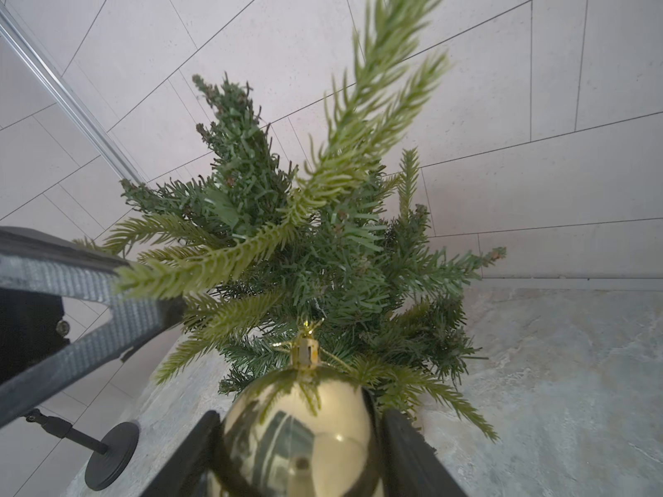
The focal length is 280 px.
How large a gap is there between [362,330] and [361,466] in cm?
11.9

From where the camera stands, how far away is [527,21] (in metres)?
0.301

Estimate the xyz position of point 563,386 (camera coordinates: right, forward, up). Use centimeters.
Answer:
(26.4, 34.6, -14.9)

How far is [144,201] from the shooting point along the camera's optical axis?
0.159 m

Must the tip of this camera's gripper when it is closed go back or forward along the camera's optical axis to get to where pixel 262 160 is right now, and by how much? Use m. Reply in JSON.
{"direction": "forward", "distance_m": 0.048}

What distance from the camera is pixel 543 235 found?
43.4cm

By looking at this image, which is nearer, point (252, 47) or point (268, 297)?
point (268, 297)

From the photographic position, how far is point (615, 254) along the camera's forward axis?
41.4 cm

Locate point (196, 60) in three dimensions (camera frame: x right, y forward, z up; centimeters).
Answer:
(-21.8, 43.7, 28.0)

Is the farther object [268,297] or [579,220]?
[579,220]

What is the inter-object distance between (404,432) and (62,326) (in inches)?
5.50

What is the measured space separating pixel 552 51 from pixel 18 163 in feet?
2.932

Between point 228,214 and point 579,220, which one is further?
point 579,220

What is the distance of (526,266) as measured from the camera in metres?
0.473

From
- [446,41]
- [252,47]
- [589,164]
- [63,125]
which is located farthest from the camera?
[63,125]

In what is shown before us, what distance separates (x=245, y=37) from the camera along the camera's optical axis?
0.392 meters

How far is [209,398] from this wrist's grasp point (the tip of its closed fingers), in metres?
0.541

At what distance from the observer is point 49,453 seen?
518mm

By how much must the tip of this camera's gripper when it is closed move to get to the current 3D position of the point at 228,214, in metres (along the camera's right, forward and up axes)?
(-0.044, 0.050, 0.072)

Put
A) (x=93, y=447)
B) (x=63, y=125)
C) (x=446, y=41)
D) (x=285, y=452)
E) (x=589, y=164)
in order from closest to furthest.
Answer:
(x=285, y=452), (x=446, y=41), (x=589, y=164), (x=93, y=447), (x=63, y=125)

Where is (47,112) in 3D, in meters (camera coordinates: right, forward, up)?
(-0.629, 0.561, 0.283)

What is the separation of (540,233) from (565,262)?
0.059 metres

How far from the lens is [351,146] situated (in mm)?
93

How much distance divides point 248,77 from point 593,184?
1.549 feet

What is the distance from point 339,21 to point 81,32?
0.494 meters

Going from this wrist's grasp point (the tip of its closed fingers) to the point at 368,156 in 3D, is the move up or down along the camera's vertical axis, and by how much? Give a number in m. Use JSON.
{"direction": "up", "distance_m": 0.085}

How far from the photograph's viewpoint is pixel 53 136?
0.566 meters
